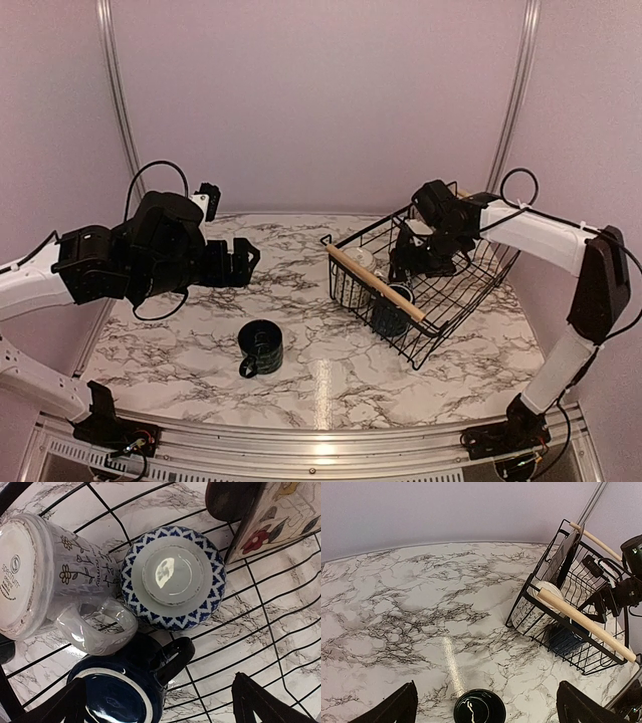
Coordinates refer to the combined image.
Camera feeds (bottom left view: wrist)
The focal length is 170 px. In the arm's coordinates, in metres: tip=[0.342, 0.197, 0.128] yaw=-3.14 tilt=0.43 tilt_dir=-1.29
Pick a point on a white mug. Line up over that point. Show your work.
White mug: pixel (55, 572)
Going straight down, the gripper lands at: (163, 666)
Gap right in the image ≈ -0.055 m
Gap up in the image ≈ 0.068 m
Image right, in the arm's axes = (cos(yaw), sin(yaw)) = (cos(-3.14), sin(-3.14)) = (-1.000, -0.002)
Image up, in the arm's axes = (-sin(yaw), cos(yaw)) = (0.002, -1.000)
Move = gap right × image right + gap up × image up = -0.055 × (-1.000, -0.002) + 0.068 × (0.002, -1.000) = (0.055, -0.068) m
New position = tip + move = (0.342, 0.197) + (0.055, -0.068) = (0.397, 0.129) m
Distance to move = √(0.055² + (-0.068)²) = 0.087 m
Lined up to begin with (within 0.02 m)? 0.087 ≥ 0.02, so no
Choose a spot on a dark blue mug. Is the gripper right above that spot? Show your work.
Dark blue mug: pixel (115, 693)
Going straight down, the gripper lands at: (163, 666)
Gap right in the image ≈ -0.034 m
Gap up in the image ≈ -0.016 m
Image right, in the arm's axes = (cos(yaw), sin(yaw)) = (cos(-3.14), sin(-3.14)) = (-1.000, -0.002)
Image up, in the arm's axes = (-sin(yaw), cos(yaw)) = (0.002, -1.000)
Move = gap right × image right + gap up × image up = -0.034 × (-1.000, -0.002) + (-0.016) × (0.002, -1.000) = (0.034, 0.016) m
New position = tip + move = (0.342, 0.197) + (0.034, 0.016) = (0.376, 0.213) m
Distance to move = √(0.034² + 0.016²) = 0.038 m
Lined up (within 0.02 m)? 0.038 ≥ 0.02, so no
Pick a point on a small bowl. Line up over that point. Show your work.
Small bowl: pixel (173, 577)
Going straight down, the gripper lands at: (163, 666)
Gap right in the image ≈ 0.007 m
Gap up in the image ≈ 0.068 m
Image right, in the arm's axes = (cos(yaw), sin(yaw)) = (cos(-3.14), sin(-3.14)) = (-1.000, -0.002)
Image up, in the arm's axes = (-sin(yaw), cos(yaw)) = (0.002, -1.000)
Move = gap right × image right + gap up × image up = 0.007 × (-1.000, -0.002) + 0.068 × (0.002, -1.000) = (-0.007, -0.068) m
New position = tip + move = (0.342, 0.197) + (-0.007, -0.068) = (0.335, 0.129) m
Distance to move = √((-0.007)² + (-0.068)²) = 0.068 m
Lined up to begin with (within 0.02 m)? 0.068 ≥ 0.02, so no
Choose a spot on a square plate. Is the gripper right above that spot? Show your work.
Square plate: pixel (281, 512)
Going straight down, the gripper lands at: (163, 666)
Gap right in the image ≈ 0.101 m
Gap up in the image ≈ 0.124 m
Image right, in the arm's axes = (cos(yaw), sin(yaw)) = (cos(-3.14), sin(-3.14)) = (-1.000, -0.002)
Image up, in the arm's axes = (-sin(yaw), cos(yaw)) = (0.002, -1.000)
Move = gap right × image right + gap up × image up = 0.101 × (-1.000, -0.002) + 0.124 × (0.002, -1.000) = (-0.101, -0.124) m
New position = tip + move = (0.342, 0.197) + (-0.101, -0.124) = (0.241, 0.073) m
Distance to move = √((-0.101)² + (-0.124)²) = 0.160 m
Lined up (within 0.02 m)? 0.160 ≥ 0.02, so no
